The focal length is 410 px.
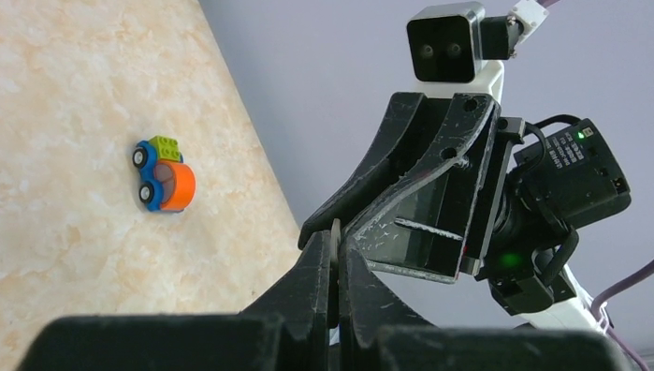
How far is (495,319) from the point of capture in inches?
30.97

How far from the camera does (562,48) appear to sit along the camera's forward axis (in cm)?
65.5

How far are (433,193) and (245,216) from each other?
1.679ft

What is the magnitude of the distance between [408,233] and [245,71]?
2.463ft

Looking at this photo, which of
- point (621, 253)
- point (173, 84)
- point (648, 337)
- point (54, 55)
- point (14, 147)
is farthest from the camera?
point (648, 337)

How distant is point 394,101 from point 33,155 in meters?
0.384

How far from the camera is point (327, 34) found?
78.5 centimetres

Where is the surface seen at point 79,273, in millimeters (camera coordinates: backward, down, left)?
(-414, 90, 254)

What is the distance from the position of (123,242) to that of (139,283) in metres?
0.052

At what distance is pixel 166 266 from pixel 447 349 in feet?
1.735

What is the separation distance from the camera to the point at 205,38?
2.523ft

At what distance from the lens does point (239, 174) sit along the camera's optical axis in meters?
0.713

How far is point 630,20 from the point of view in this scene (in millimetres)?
618

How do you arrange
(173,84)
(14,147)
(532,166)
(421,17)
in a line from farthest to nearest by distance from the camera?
(173,84)
(14,147)
(532,166)
(421,17)

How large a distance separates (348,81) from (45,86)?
0.499 m

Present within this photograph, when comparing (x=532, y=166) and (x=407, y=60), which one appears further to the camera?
(x=407, y=60)

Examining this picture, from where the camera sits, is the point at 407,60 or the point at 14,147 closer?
the point at 14,147

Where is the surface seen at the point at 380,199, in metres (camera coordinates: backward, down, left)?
(-0.179, 0.006, -0.024)

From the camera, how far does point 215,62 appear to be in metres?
0.770

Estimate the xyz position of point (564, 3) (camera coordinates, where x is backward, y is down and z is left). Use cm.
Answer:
(-64.2, -29.2, -38.1)

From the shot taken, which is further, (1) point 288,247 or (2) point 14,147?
(1) point 288,247

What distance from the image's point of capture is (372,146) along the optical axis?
0.224m

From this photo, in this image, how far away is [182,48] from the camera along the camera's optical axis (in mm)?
700
